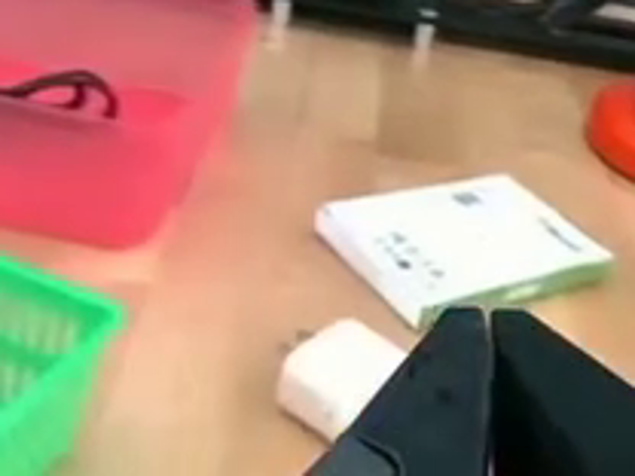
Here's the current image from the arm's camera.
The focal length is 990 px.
Question: Estimate depth: pixel x=499, y=376.
Answer: About 8.8 centimetres

Question: In terms of distance to the camera, which is greater: pixel x=206, y=398 or pixel x=373, y=465?
Answer: Pixel x=206, y=398

Question: So how much further back is pixel x=13, y=44 than pixel x=279, y=215, then?
Answer: About 9.2 centimetres

